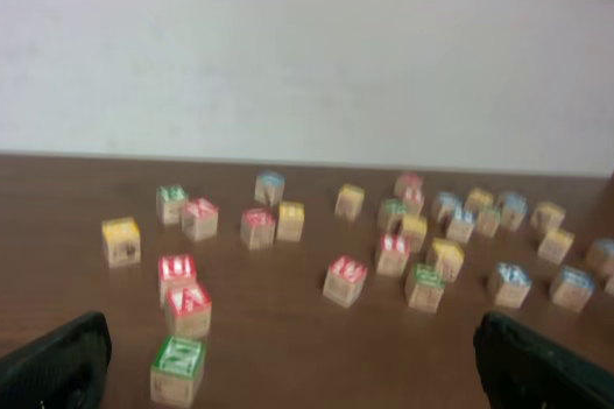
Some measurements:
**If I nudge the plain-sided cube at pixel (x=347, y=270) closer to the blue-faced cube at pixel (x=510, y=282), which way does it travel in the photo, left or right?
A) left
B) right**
B) right

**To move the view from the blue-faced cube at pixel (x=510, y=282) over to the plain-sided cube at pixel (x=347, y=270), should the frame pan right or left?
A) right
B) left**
B) left

